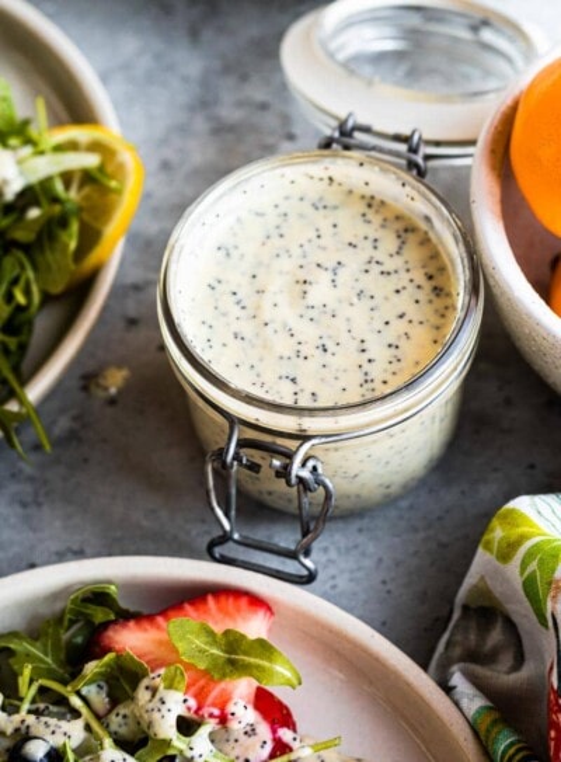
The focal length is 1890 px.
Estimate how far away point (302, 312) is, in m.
0.555
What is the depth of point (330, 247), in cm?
56.9
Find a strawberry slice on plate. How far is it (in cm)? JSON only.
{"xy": [166, 651], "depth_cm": 53.3}
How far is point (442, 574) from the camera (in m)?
0.583
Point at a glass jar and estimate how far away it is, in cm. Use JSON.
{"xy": [316, 431], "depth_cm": 52.5}
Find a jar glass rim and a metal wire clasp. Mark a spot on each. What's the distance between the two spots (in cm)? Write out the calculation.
Jar glass rim: pixel (321, 411), depth ≈ 52.1 cm
Metal wire clasp: pixel (292, 477), depth ≈ 51.7 cm
Gap in the image plane ≈ 2.0 cm
Depth gap = 52.1 - 51.7 = 0.4 cm
Straight-line distance = √(gap in the image plane² + depth gap²) = √(2.0² + 0.4²) = 2.0 cm
